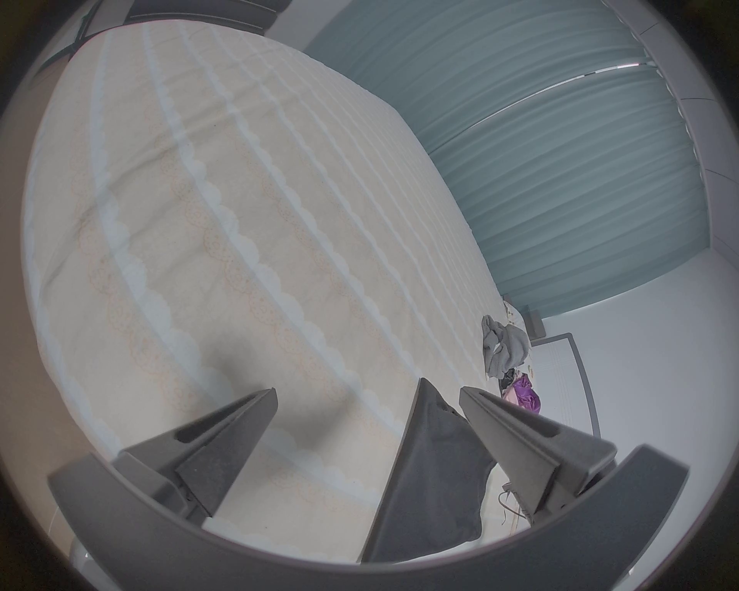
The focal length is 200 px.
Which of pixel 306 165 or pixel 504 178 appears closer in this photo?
pixel 306 165

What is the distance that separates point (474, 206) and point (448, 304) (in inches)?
51.36

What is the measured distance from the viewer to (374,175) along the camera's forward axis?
1.105 ft

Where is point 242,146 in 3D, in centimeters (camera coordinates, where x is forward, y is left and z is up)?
(15.1, 12.7, 15.0)

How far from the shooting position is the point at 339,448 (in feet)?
0.450

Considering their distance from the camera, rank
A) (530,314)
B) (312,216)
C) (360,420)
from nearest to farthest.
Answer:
1. (360,420)
2. (312,216)
3. (530,314)

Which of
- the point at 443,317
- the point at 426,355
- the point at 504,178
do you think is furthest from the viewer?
the point at 504,178

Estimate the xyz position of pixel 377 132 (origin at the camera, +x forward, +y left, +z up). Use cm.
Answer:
(45.2, -2.3, 44.7)

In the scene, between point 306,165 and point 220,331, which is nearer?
point 220,331

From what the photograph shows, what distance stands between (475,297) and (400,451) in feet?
1.816

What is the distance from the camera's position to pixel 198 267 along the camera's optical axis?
106 mm

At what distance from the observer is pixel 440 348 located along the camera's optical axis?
0.313 meters

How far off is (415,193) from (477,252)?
27.70 inches

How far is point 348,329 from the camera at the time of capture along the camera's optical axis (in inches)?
7.35

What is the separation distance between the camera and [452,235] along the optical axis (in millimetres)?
637

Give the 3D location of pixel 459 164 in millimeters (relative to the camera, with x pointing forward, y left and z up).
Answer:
(1196, -653, 940)

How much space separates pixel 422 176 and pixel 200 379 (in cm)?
77.8

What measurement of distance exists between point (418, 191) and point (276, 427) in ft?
1.890

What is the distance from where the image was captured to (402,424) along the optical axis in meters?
0.197

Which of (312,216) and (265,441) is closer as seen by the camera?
(265,441)

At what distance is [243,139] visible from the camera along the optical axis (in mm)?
152

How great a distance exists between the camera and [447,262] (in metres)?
0.482

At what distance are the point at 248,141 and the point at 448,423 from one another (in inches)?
16.58
